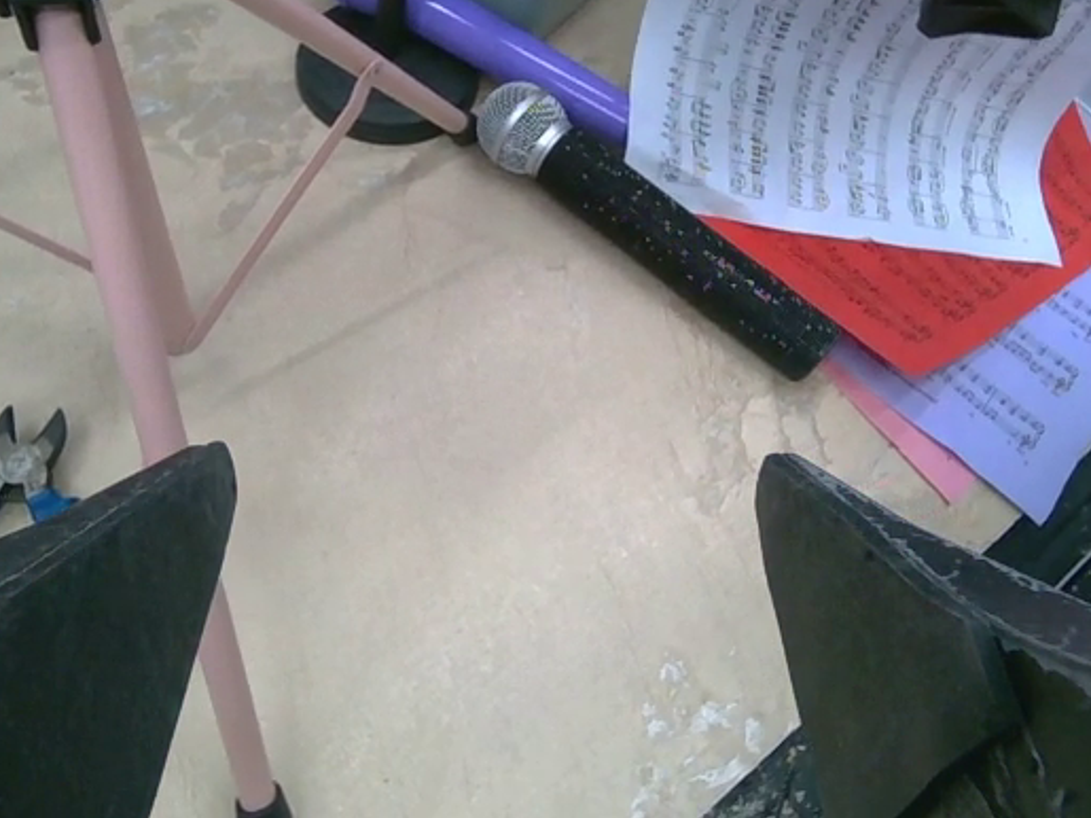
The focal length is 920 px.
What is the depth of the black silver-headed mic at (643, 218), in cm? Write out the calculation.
Actual span ≈ 23.0 cm
Edge pixels: (485, 100), (824, 354)
Apparent span = √((824 - 485)² + (354 - 100)²) = 424 px
Distance = focal length × actual span / apparent span = 920 × 23.0 / 424 = 49.9 cm
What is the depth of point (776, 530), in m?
0.135
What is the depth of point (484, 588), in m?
0.419
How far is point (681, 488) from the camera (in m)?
0.461
